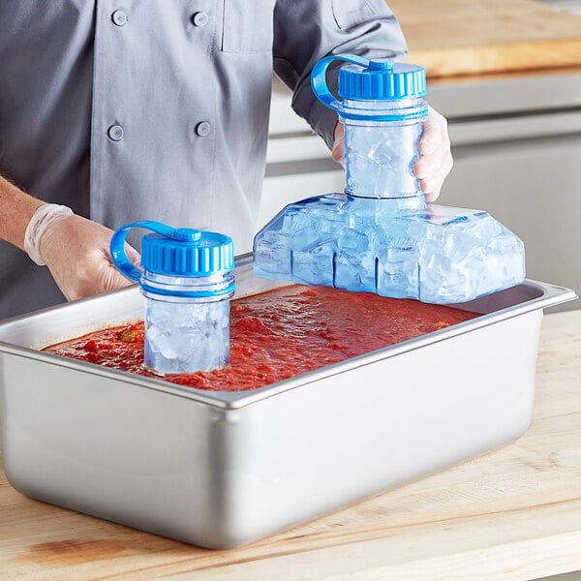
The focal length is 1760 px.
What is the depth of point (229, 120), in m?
2.566
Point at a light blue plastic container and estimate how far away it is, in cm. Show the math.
Pixel: (385, 205)
Edges: (314, 68), (436, 302)
Span in pixels = √((436 - 314)² + (302 - 68)²) = 264 px
Physical span ≈ 29.1 cm
Distance = focal length · physical span / span in pixels = 1760 · 29.1 / 264 = 194.0 cm
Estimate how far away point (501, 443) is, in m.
1.993
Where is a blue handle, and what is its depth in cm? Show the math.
Pixel: (120, 245)
Edges: (114, 263), (160, 222)
Span in pixels = √((160 - 114)² + (263 - 222)²) = 62 px
Physical span ≈ 6.5 cm
Distance = focal length · physical span / span in pixels = 1760 · 6.5 / 62 = 184.5 cm
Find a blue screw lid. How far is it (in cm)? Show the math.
Pixel: (174, 251)
Edges: (110, 247), (233, 254)
Span in pixels = √((233 - 110)² + (254 - 247)²) = 123 px
Physical span ≈ 12.2 cm
Distance = focal length · physical span / span in pixels = 1760 · 12.2 / 123 = 174.6 cm
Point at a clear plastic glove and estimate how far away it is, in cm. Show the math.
Pixel: (428, 152)
Edges: (334, 142), (451, 158)
Span in pixels = √((451 - 334)² + (158 - 142)²) = 118 px
Physical span ≈ 13.7 cm
Distance = focal length · physical span / span in pixels = 1760 · 13.7 / 118 = 204.3 cm
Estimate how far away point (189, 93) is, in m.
2.489
